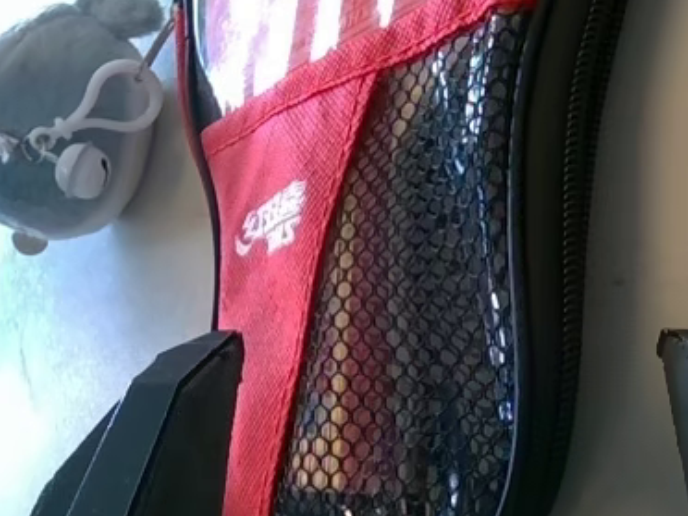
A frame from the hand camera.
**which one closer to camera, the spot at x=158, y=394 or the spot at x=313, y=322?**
spot at x=158, y=394

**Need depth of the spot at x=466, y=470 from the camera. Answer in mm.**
138

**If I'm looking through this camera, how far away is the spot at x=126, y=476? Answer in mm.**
81

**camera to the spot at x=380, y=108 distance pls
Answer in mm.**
170

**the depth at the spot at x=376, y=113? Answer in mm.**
171

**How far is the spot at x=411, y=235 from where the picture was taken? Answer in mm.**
158

